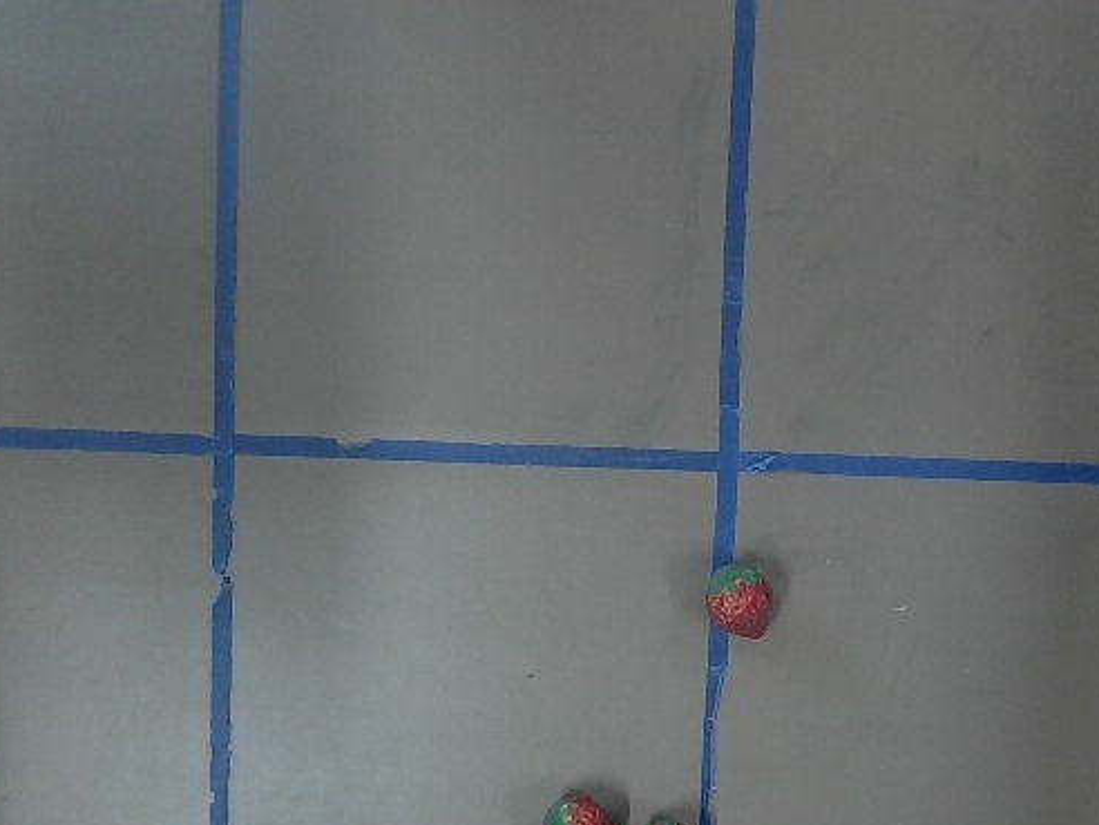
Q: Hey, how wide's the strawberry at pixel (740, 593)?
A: 3.1cm
